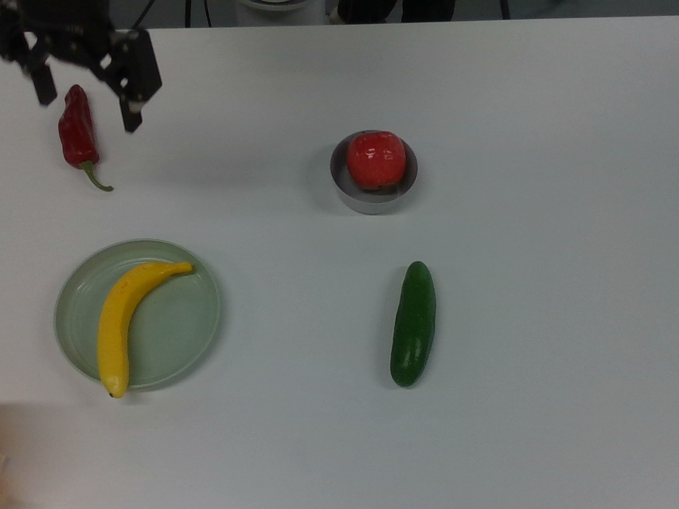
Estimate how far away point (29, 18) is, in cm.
57.1
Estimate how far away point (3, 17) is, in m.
0.614
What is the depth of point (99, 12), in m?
0.584
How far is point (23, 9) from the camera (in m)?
0.567
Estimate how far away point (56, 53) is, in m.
0.627
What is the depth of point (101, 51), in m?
0.608
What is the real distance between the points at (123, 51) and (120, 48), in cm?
1.2
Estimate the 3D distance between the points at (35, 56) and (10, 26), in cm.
3.3
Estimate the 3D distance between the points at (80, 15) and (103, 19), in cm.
2.2
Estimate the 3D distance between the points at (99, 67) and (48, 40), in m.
0.047
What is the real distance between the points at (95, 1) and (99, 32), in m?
0.026
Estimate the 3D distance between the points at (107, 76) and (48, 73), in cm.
9.4
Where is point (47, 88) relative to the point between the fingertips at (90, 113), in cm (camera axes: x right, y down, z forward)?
-3.9, -2.3, -0.6
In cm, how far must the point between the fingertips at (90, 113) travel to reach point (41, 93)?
4.6
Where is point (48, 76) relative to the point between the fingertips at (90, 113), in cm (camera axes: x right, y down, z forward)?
-3.6, -3.3, -0.9
